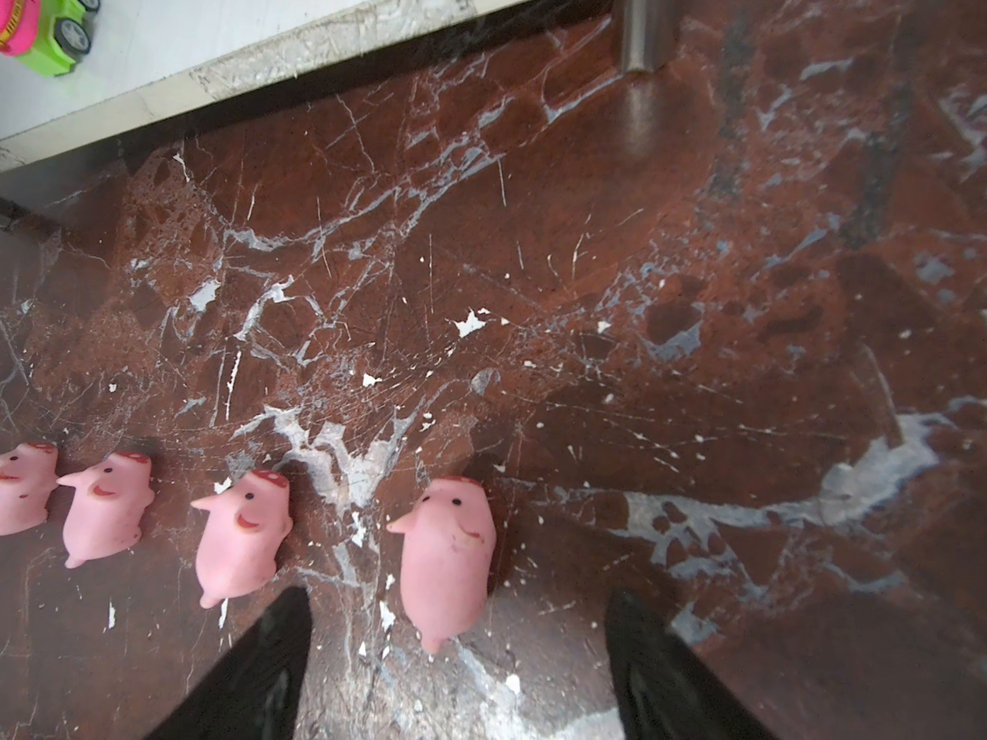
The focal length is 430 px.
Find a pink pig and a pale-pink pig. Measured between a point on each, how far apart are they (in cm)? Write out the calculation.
Pink pig: at (449, 523), depth ≈ 13.8 cm
Pale-pink pig: at (249, 523), depth ≈ 16.6 cm
Offset across the image ≈ 7.8 cm
Depth offset = 16.6 - 13.8 = 2.8 cm
Total distance = √(offset across the image² + depth offset²) = √(7.8² + 2.8²) = 8.3 cm
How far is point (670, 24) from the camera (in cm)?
15.5
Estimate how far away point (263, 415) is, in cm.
20.6
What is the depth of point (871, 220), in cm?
13.5
